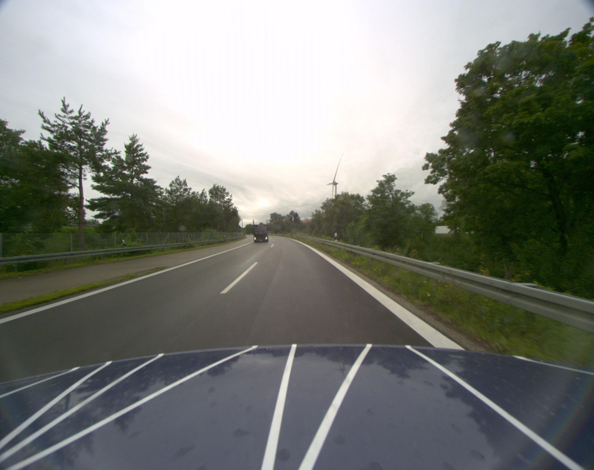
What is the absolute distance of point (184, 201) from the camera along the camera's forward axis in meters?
31.0

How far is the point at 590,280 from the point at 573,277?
0.96 metres

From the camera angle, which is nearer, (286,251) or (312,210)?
(286,251)

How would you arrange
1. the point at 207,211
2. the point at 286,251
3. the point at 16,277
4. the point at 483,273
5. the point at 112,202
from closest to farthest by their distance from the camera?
1. the point at 16,277
2. the point at 286,251
3. the point at 112,202
4. the point at 483,273
5. the point at 207,211

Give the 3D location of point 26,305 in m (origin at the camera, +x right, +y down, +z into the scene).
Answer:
(-7.12, 1.85, 5.78)

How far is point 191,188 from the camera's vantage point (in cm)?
3358

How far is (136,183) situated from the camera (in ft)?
75.7

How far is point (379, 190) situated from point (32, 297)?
109ft

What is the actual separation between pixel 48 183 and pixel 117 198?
32.1 ft

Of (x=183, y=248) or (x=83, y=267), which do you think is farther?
(x=183, y=248)

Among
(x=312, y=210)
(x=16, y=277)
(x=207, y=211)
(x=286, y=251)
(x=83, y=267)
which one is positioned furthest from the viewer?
(x=312, y=210)

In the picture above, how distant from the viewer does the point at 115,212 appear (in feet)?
69.8

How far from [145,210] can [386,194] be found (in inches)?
1123

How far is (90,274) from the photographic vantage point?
10198mm

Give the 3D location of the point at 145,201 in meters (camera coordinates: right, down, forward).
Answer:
(-16.46, -3.58, 23.80)

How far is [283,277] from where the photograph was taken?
8111mm

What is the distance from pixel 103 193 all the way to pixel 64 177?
455cm

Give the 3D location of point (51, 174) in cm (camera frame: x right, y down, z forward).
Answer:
(-1624, -397, 1448)

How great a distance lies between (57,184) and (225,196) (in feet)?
122

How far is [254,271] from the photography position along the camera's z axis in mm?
9553

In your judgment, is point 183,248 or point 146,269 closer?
point 146,269

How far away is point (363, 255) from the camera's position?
914cm

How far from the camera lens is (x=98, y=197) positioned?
21.2 m
